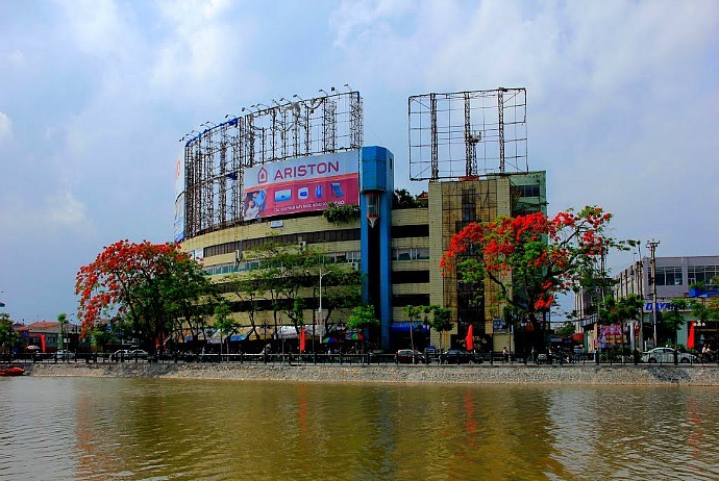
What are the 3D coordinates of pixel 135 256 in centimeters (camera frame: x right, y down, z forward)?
(-2021, 146, 6681)

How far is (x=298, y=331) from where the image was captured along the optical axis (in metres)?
74.6

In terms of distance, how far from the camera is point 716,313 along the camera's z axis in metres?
64.2

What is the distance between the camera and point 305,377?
52.8 meters

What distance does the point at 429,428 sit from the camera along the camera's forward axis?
88.7ft

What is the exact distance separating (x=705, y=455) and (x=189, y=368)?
146 feet

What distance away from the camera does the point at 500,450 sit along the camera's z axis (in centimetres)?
2236

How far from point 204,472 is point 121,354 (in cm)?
5109

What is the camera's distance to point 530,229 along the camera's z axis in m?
51.9

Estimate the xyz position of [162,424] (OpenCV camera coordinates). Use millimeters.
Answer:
(-7850, 7311, 29375)

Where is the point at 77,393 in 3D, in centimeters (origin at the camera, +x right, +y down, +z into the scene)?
(-1738, 941, 4556)

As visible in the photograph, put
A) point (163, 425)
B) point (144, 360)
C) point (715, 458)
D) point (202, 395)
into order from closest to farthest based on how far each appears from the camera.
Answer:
1. point (715, 458)
2. point (163, 425)
3. point (202, 395)
4. point (144, 360)

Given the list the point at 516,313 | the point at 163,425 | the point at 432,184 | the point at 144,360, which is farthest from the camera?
the point at 432,184

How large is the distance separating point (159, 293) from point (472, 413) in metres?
43.1

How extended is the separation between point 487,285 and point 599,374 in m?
29.5

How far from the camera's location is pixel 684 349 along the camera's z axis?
64.6 m

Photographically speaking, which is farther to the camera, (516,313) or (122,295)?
(122,295)

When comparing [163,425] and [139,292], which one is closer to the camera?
[163,425]

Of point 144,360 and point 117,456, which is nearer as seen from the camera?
point 117,456

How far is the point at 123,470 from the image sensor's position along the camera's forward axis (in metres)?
19.9

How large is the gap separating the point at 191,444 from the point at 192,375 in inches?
1378

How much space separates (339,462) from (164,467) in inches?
188

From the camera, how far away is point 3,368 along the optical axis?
219ft
